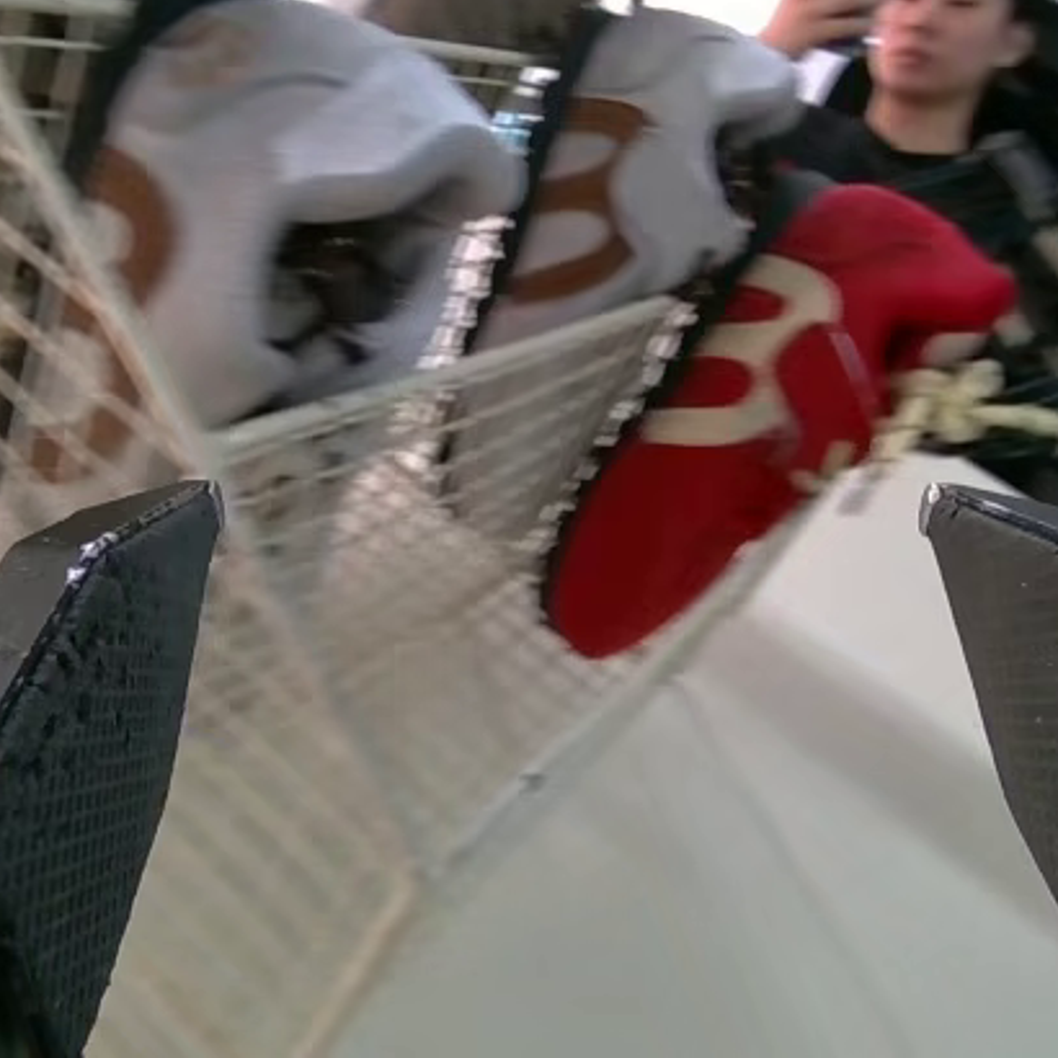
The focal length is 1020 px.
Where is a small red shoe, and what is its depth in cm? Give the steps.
Pixel: (772, 406)
Edge pixels: (547, 619), (941, 218)
Size in the image = sqrt((941 - 547)^2 + (619 - 218)^2) = 562 px
Physical size ≈ 16.1 cm
Distance from the camera = focal length * physical size / size in the image = 1020 * 16.1 / 562 = 29.2 cm
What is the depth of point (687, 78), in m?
0.27
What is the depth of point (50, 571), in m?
0.07
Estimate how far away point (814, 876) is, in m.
0.34
